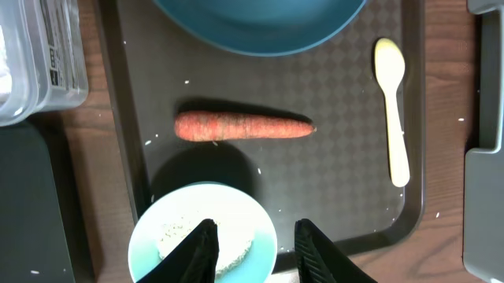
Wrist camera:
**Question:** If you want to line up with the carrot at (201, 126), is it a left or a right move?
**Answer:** left

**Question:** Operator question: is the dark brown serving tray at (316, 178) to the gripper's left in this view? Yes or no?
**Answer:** no

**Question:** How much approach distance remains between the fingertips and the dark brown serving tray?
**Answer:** roughly 6.1 inches

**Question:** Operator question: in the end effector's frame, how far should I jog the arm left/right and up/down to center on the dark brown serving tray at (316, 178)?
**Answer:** right: 2.6 inches and down: 3.2 inches

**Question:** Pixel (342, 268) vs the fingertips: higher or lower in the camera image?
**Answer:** lower

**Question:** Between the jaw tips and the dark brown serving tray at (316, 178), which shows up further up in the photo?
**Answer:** the dark brown serving tray at (316, 178)

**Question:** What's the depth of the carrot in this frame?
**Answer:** roughly 8.7 inches

